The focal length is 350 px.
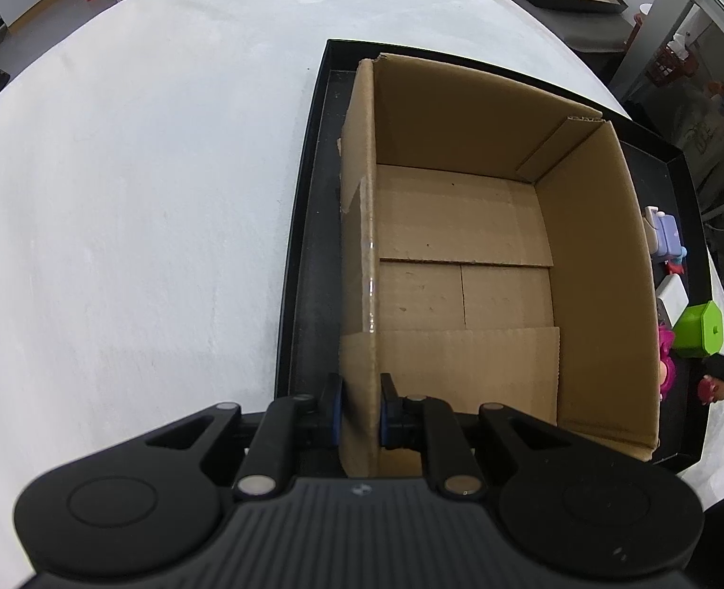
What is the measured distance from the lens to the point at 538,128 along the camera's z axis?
6.36 inches

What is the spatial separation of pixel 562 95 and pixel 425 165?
0.508ft

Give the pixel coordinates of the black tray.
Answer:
[298, 248]

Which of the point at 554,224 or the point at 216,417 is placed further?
the point at 554,224

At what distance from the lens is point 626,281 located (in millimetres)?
143

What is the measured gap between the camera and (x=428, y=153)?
19.5 cm

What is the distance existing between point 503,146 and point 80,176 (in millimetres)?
311

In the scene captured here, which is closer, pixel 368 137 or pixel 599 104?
pixel 368 137

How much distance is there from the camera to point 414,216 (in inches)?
8.10

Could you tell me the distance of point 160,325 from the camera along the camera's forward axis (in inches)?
7.38

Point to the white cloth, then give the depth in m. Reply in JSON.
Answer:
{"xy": [142, 210], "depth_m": 0.203}

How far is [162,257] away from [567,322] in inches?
10.12

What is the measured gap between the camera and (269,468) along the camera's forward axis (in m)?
0.064

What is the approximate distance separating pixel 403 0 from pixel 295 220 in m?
0.307

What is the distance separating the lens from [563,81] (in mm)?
271

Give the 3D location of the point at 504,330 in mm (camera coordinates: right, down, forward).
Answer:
(84, 21, 196)

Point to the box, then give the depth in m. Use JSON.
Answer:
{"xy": [463, 285], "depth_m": 0.204}

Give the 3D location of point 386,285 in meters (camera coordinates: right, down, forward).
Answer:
(0.014, -0.005, 0.198)

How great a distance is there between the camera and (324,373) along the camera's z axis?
0.190 m

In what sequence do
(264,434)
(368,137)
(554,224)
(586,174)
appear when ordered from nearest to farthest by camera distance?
1. (264,434)
2. (368,137)
3. (586,174)
4. (554,224)
